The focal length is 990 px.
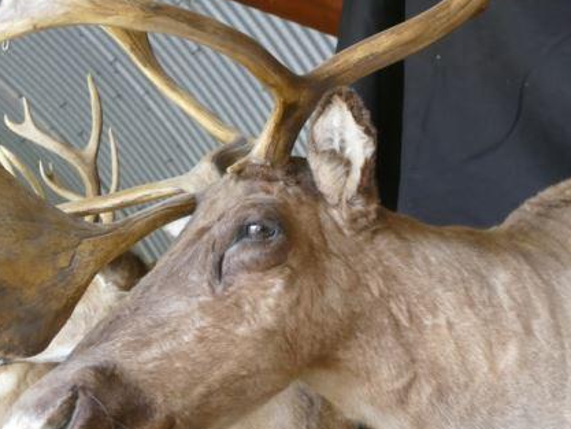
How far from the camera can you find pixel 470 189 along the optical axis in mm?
2272

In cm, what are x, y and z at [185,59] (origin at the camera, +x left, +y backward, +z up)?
(51, -513, 79)

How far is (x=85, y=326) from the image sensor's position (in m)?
3.43

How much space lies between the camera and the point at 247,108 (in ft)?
16.9

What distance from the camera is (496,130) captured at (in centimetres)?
221

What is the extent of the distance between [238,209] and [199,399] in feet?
1.07

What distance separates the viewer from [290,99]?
5.68ft

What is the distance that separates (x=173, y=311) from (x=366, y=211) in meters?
0.37

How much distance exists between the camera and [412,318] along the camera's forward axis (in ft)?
5.34

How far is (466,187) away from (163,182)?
718mm

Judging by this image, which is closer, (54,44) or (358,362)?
(358,362)

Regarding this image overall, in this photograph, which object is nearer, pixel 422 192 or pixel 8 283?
pixel 8 283

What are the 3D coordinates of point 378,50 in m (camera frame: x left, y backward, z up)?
(-0.17, -1.77, 0.29)

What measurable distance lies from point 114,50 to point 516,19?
3469 millimetres

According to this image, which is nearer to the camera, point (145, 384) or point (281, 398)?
point (145, 384)

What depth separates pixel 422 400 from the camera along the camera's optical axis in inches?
62.8

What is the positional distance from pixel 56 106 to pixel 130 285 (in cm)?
295

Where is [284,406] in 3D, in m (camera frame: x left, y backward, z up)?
(0.00, -2.85, -0.56)

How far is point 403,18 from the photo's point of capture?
106 inches

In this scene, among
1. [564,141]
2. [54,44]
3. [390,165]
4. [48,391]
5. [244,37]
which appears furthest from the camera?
[54,44]

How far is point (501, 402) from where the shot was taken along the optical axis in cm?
159

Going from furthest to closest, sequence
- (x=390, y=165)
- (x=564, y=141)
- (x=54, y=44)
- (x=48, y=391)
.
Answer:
(x=54, y=44) > (x=390, y=165) > (x=564, y=141) > (x=48, y=391)

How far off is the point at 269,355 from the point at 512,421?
416 millimetres
